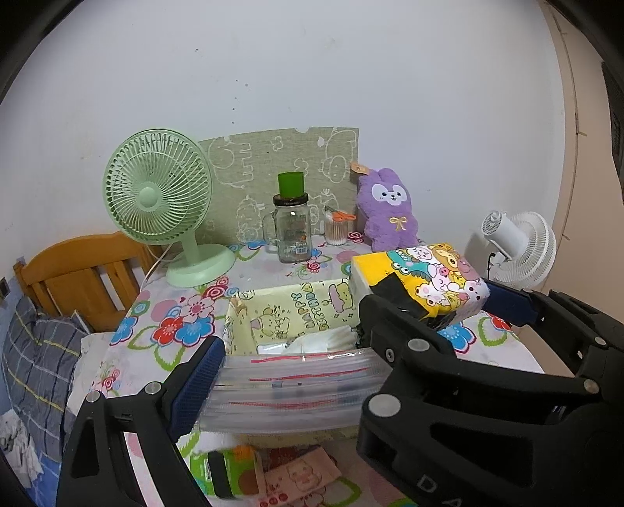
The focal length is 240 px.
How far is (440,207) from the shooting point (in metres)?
0.662

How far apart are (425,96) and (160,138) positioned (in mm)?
645

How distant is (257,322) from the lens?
0.288 m

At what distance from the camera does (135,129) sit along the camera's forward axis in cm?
40.5

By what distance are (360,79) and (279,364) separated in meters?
0.637

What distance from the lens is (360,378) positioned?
96 millimetres

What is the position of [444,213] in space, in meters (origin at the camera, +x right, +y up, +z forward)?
(0.420, 0.190, 0.676)

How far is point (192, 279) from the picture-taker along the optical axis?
0.463m

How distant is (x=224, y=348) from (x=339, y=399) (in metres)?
0.061

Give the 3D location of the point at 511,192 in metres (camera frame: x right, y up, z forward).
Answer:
(0.772, 0.317, 0.663)

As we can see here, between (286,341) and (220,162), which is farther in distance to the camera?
(220,162)

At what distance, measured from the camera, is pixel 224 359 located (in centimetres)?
10.6

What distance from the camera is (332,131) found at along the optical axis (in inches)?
20.26

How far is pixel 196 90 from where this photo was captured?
0.398 m

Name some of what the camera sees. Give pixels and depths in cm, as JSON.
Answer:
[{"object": "pink packet", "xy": [273, 472], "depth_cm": 17.0}, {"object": "bin", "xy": [289, 308], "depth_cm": 28.3}]

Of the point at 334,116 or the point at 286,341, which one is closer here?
the point at 286,341

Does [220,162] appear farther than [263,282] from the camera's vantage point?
Yes

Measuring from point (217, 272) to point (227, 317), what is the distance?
0.935 ft
